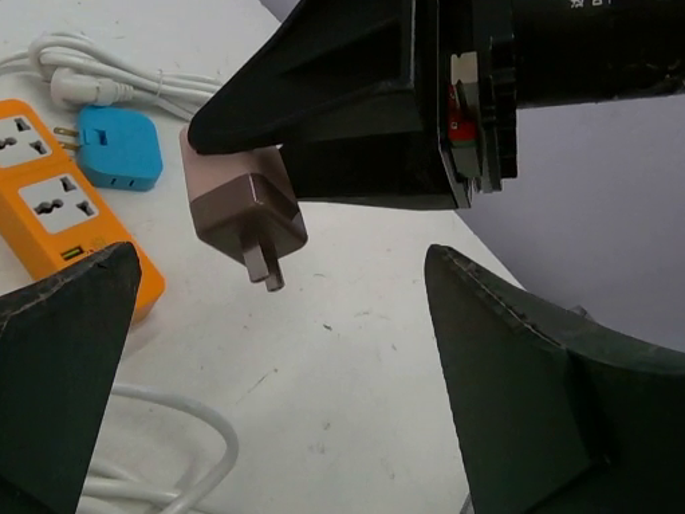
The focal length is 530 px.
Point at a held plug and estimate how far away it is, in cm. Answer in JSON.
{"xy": [244, 207], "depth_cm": 16.1}
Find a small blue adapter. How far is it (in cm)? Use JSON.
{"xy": [122, 148], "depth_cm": 37.5}
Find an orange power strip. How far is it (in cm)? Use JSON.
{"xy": [38, 196], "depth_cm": 29.9}
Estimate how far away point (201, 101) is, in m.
0.437
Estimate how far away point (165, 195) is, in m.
0.391
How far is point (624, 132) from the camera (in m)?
0.533
